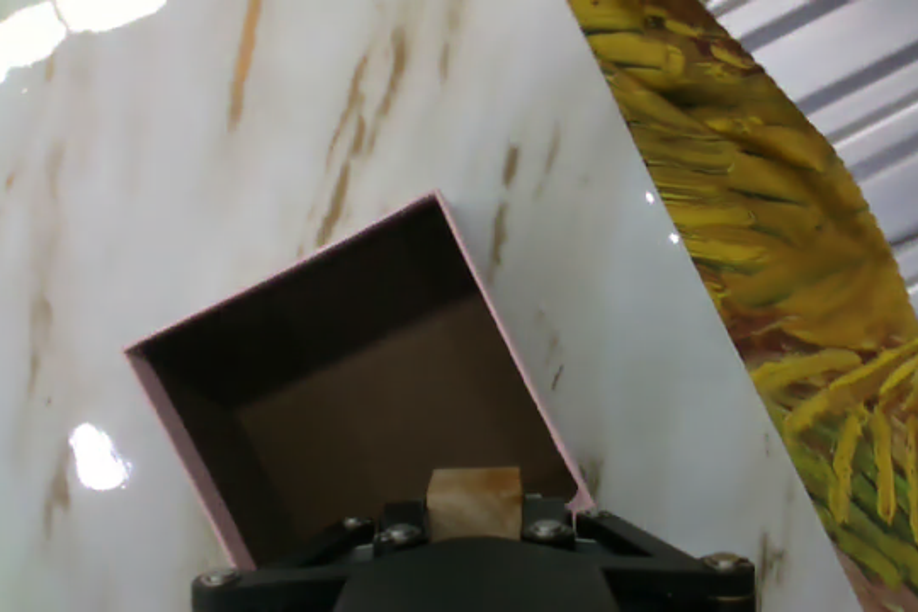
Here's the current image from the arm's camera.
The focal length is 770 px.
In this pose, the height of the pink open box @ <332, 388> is 6.1 centimeters.
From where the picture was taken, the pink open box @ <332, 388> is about 38.1 centimeters away.
